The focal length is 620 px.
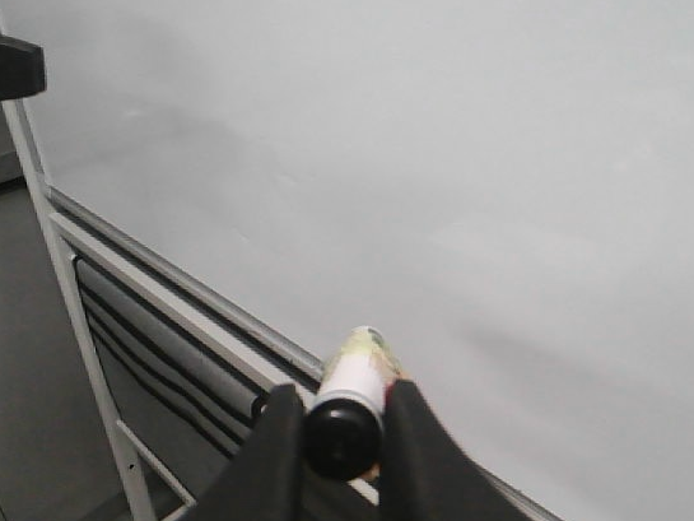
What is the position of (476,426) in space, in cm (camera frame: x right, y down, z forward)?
(7.5, 9.6, 36.1)

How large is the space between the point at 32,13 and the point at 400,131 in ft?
1.461

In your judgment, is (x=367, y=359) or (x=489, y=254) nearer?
(x=367, y=359)

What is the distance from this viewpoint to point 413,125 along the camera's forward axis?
305 mm

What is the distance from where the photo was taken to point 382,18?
29.2cm

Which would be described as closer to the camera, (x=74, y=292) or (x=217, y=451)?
(x=217, y=451)

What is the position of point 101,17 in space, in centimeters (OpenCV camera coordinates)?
(-19.0, -18.8, 48.7)

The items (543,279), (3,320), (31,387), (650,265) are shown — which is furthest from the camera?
(31,387)

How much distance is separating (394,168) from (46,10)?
0.407 metres

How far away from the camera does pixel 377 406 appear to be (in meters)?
0.110

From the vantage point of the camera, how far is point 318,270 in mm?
413

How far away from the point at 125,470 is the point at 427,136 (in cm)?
99.2

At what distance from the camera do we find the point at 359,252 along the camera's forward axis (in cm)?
37.4

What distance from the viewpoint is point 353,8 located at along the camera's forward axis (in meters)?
0.303

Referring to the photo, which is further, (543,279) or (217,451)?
(217,451)

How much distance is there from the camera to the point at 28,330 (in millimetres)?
960

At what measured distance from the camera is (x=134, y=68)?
482 millimetres

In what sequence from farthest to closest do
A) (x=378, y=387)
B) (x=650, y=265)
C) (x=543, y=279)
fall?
(x=543, y=279) > (x=650, y=265) > (x=378, y=387)

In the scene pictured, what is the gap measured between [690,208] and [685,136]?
26 millimetres

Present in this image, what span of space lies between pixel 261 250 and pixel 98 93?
8.84 inches

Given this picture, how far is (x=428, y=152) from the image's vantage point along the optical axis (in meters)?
0.304

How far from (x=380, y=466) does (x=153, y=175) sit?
18.71 inches

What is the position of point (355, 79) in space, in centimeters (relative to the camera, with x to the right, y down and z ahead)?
(0.5, -9.3, 32.0)
